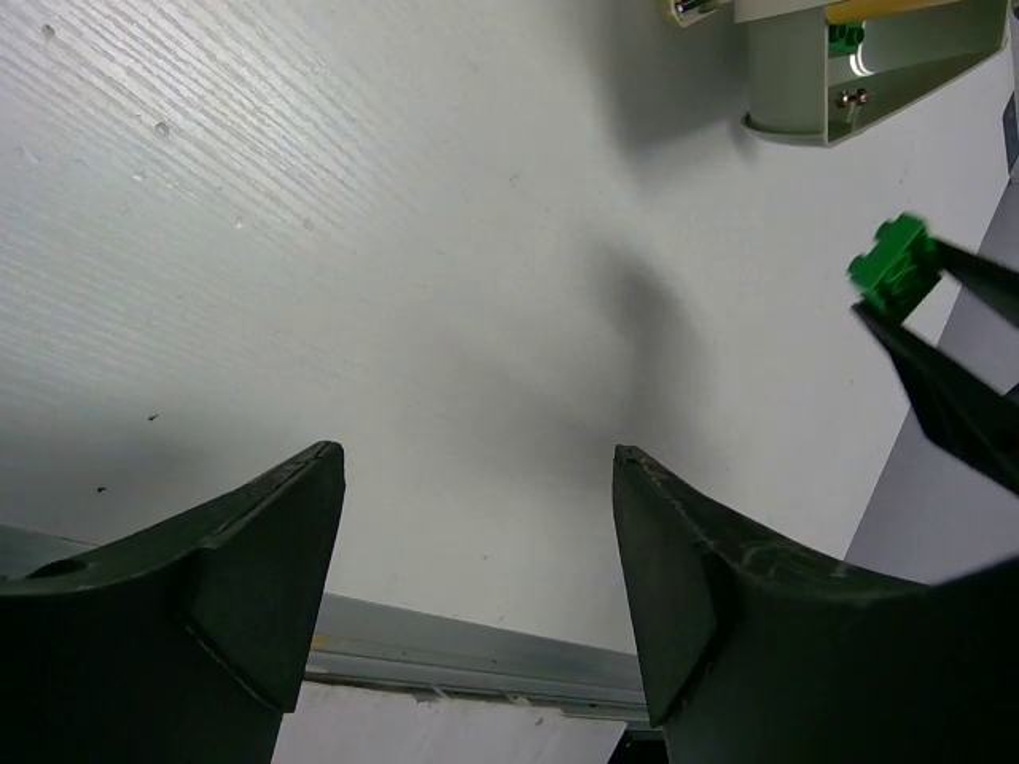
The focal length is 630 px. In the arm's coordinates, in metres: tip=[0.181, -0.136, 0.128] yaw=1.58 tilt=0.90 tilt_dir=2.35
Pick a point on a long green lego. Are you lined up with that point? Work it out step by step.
Long green lego: pixel (897, 274)
Going straight down, the gripper lands at: (274, 362)
Error right in the image ≈ 0.198 m
Error up in the image ≈ 0.029 m
Image right, in the arm's axes = (cos(yaw), sin(yaw)) = (cos(1.58), sin(1.58)) = (-0.009, 1.000)
Image up, in the arm's axes = (-sin(yaw), cos(yaw)) = (-1.000, -0.009)
Move = error right × image right + error up × image up = 0.198 × (-0.009, 1.000) + 0.029 × (-1.000, -0.009) = (-0.031, 0.198) m
Goal = tip + move = (0.181, -0.136) + (-0.031, 0.198) = (0.150, 0.062) m
Length of the move = √((-0.031)² + 0.198²) = 0.200 m
Lined up (within 0.02 m)? 0.200 ≥ 0.02, so no
